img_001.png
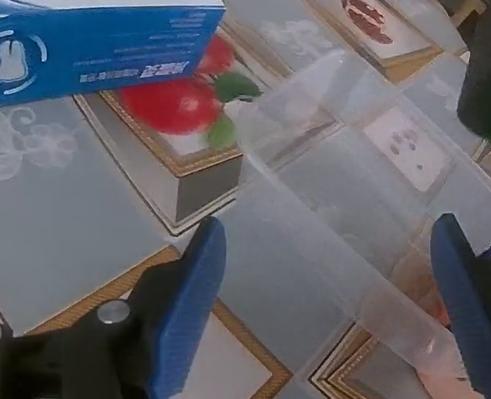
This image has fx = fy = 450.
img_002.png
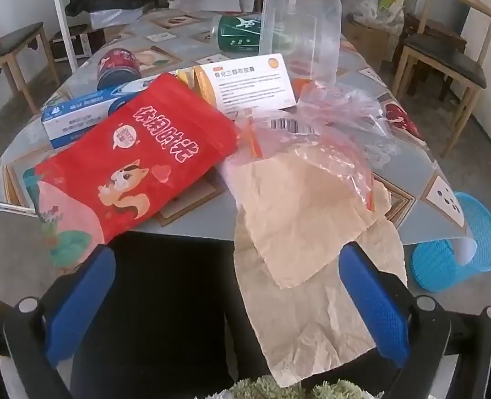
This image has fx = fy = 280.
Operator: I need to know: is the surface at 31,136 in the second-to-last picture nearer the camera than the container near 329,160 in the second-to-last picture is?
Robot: Yes
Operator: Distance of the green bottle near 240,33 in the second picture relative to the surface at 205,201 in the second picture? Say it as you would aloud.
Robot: Thirty-five centimetres
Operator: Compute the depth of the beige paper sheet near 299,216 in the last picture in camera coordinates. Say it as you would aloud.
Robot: Twenty-four centimetres
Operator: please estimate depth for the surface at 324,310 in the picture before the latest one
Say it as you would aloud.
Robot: Nineteen centimetres
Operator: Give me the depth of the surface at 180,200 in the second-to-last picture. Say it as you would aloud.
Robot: Nineteen centimetres
